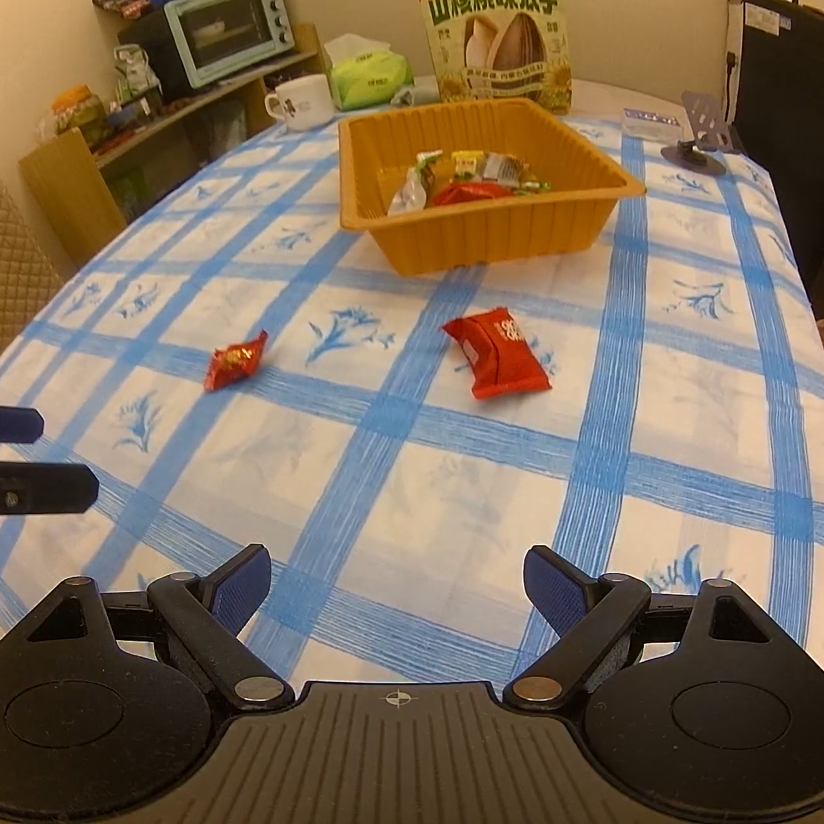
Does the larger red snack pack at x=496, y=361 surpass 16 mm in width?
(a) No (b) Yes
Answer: b
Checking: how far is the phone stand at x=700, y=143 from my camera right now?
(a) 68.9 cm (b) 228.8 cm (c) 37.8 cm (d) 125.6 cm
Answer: c
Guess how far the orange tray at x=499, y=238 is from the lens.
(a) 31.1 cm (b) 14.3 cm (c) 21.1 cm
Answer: a
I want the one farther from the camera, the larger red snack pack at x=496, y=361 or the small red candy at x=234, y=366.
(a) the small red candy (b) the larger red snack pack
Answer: a
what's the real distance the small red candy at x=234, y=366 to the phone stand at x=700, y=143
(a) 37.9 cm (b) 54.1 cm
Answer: b
